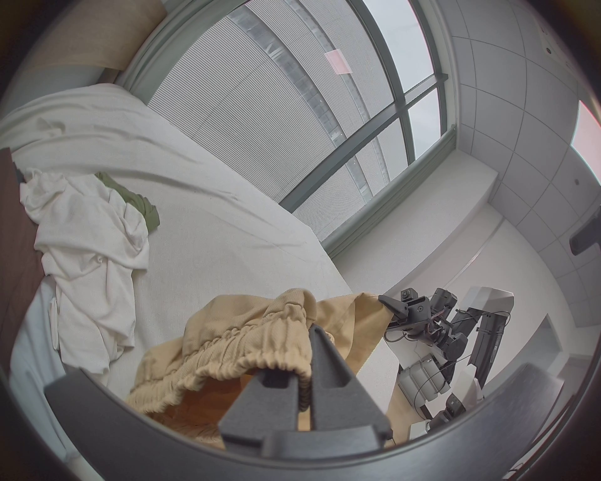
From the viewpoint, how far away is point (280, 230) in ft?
2.83

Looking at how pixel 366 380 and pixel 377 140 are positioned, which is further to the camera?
pixel 377 140

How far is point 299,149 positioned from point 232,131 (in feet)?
1.82

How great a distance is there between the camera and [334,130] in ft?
4.05

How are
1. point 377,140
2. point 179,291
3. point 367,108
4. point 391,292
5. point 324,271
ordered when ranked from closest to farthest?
point 179,291 → point 324,271 → point 367,108 → point 377,140 → point 391,292

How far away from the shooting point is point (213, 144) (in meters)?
0.93

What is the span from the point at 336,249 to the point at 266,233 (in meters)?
1.49

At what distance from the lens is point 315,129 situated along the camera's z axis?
116.7 cm

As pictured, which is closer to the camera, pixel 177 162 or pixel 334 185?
pixel 177 162

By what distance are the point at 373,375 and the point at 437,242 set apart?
1818 millimetres

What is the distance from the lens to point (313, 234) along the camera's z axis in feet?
5.21

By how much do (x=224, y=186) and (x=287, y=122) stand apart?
30.80 inches

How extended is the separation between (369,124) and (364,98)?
252 mm

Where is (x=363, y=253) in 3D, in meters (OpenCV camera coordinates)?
(0.826, 0.166, 2.037)

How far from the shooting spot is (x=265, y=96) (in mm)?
855

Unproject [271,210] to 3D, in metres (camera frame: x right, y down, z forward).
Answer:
(-0.181, -0.191, 0.999)

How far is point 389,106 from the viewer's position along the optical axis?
1.20m

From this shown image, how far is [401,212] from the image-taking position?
1921 millimetres

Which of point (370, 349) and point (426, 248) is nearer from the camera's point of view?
point (370, 349)

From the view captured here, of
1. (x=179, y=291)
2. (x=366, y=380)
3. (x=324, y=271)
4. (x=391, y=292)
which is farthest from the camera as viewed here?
(x=391, y=292)

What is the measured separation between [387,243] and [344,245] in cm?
55.3

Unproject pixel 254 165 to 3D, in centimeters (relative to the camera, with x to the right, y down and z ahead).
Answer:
(-35.4, -58.4, 117.2)

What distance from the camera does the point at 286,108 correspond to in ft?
3.17
